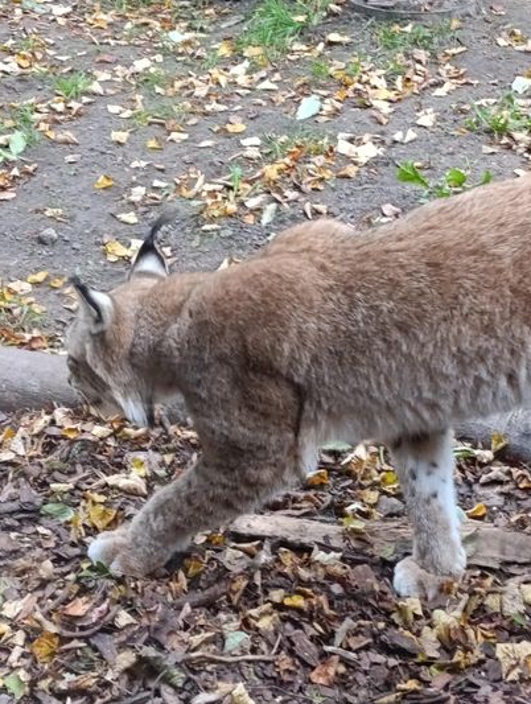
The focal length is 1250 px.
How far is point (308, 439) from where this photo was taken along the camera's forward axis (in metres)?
4.20

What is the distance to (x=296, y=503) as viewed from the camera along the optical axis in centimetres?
482

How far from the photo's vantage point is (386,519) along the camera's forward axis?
4.75m

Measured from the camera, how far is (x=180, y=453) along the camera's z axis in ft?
16.6

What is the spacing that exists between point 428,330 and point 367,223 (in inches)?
88.8

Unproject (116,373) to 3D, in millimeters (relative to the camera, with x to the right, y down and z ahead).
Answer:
(-525, 75, 4443)

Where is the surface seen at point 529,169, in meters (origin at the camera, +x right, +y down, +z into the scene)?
(1.35, -0.93, 6.46)

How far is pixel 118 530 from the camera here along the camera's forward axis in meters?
4.47

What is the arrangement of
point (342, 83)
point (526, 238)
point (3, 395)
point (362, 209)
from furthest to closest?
point (342, 83), point (362, 209), point (3, 395), point (526, 238)

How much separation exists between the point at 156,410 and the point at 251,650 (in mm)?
1141

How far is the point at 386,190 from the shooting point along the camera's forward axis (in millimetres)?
6376

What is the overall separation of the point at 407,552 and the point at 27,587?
136cm

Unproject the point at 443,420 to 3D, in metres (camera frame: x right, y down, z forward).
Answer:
(0.58, 0.23, 4.11)

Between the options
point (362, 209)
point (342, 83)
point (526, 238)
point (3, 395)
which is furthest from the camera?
point (342, 83)

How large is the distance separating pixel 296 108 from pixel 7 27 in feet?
8.67

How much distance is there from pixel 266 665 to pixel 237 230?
2754 mm

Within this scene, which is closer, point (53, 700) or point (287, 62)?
point (53, 700)

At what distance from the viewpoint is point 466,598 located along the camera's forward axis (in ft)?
14.1

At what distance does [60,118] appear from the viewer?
754 centimetres

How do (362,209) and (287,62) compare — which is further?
(287,62)

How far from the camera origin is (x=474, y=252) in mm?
3855

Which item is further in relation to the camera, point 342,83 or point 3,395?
point 342,83

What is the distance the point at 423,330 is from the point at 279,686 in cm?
120
